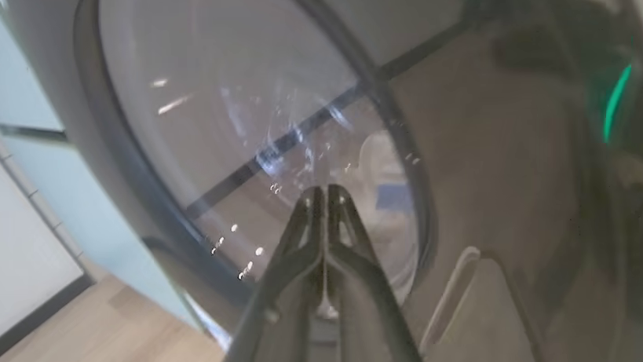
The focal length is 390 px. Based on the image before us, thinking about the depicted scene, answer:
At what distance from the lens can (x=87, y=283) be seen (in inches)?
40.72

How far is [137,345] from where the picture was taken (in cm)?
80.3

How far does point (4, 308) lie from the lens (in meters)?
0.943

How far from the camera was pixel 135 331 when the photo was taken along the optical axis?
83.8 centimetres

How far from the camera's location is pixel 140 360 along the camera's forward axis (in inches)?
30.17

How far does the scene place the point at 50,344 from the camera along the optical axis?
875mm

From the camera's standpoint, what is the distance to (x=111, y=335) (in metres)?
0.848

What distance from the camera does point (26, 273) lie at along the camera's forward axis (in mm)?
964

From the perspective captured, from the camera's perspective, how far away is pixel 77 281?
1054mm
